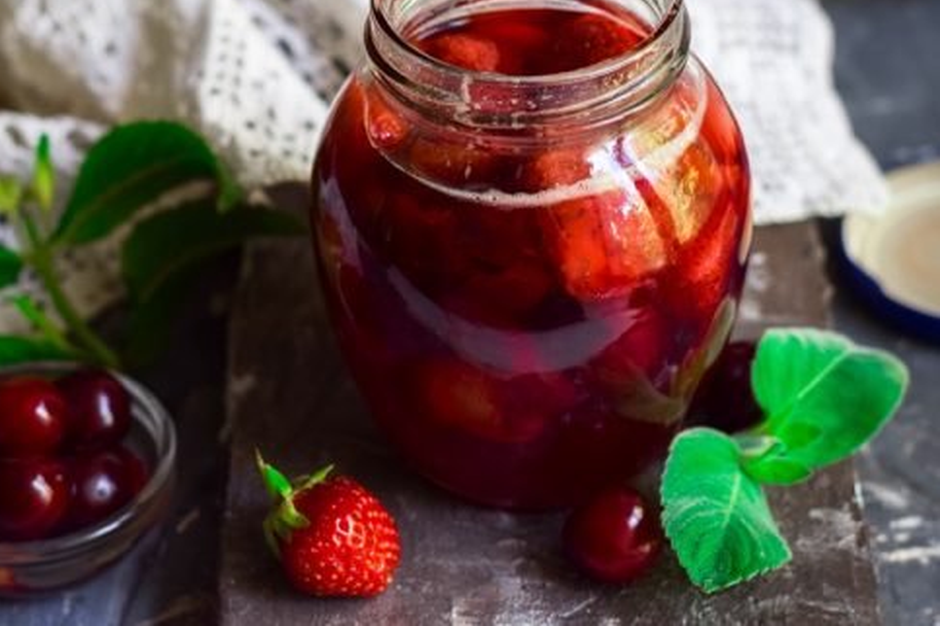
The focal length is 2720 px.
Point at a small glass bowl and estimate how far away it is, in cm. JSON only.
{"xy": [34, 553], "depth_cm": 57.9}
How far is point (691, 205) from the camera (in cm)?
54.6
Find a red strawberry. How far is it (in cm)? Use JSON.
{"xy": [329, 533], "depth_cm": 55.7}
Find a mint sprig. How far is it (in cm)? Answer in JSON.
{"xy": [43, 242], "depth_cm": 65.7}
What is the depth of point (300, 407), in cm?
61.8
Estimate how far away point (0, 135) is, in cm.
66.5
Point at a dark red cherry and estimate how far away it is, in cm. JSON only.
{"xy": [614, 535], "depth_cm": 56.2}
